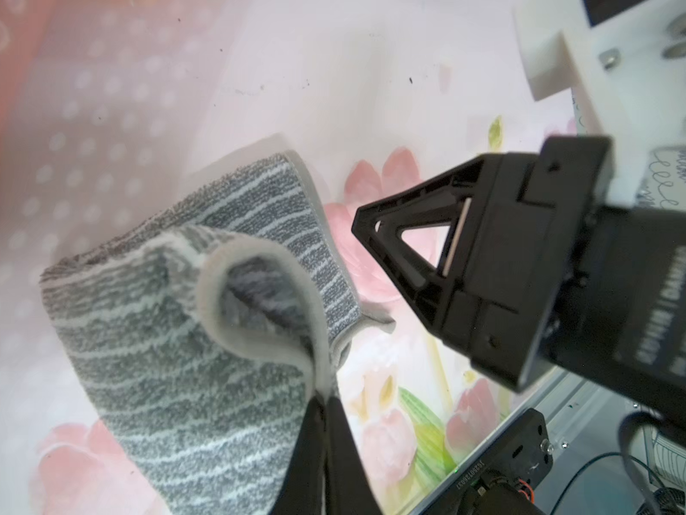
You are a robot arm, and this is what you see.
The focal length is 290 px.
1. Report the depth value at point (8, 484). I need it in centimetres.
Somewhere near 12.4cm.
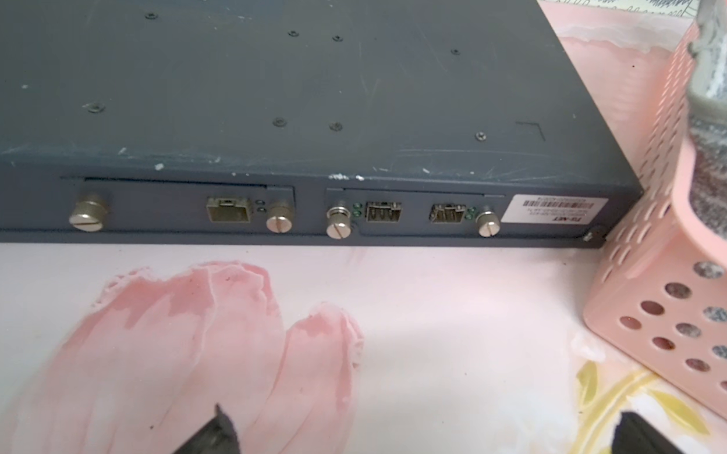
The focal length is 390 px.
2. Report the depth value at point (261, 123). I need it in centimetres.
Somewhere near 17.8cm.
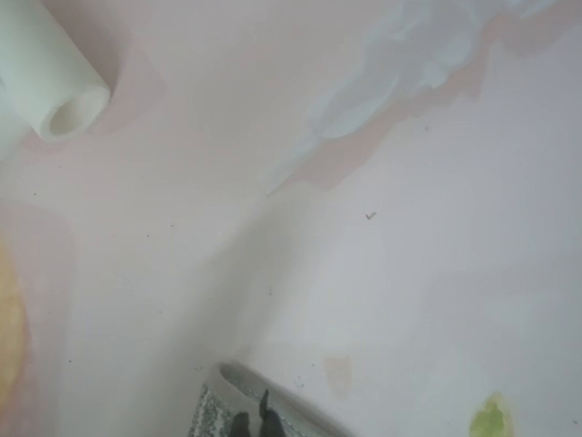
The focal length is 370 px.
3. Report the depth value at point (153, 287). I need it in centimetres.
Somewhere near 17.3cm.
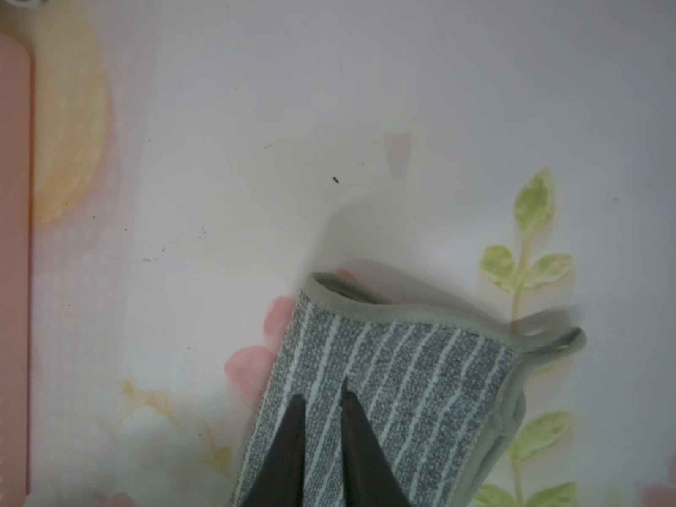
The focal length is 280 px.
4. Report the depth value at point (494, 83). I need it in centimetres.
Somewhere near 13.7cm.
